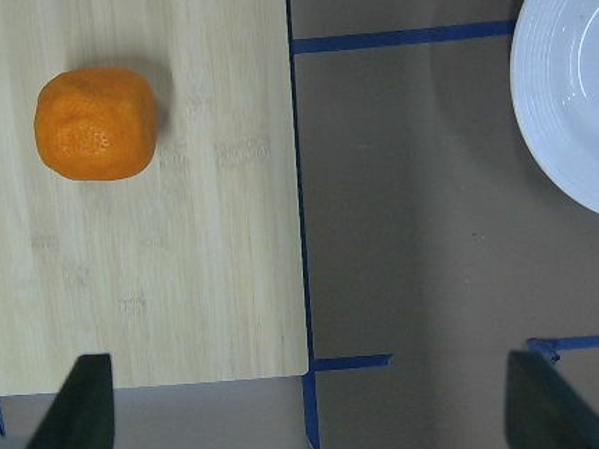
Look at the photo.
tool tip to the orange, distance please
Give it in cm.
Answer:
25.0 cm
